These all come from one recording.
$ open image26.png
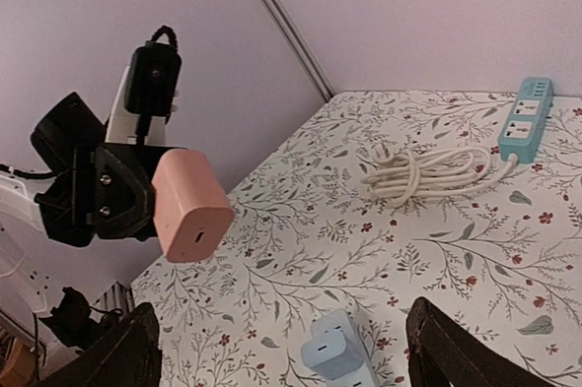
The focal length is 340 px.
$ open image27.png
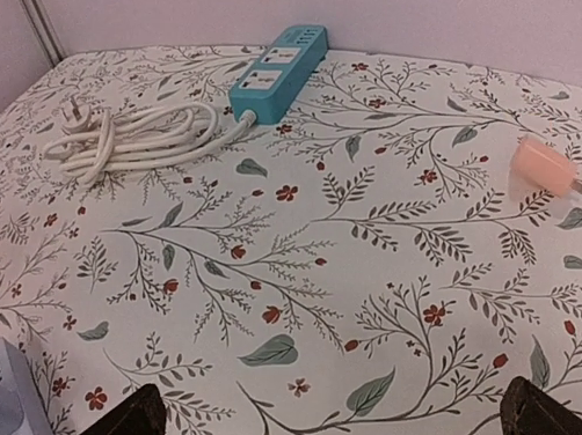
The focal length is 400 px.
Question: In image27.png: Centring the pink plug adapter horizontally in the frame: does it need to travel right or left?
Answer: left

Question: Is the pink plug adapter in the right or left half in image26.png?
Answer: left

